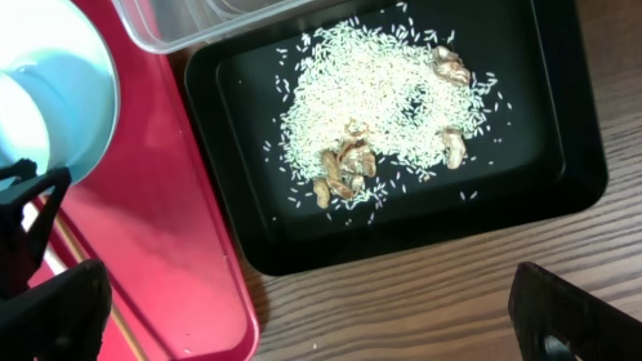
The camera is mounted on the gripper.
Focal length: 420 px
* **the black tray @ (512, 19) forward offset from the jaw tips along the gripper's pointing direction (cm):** 24.1
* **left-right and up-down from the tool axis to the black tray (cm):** right 14.8, up 1.6
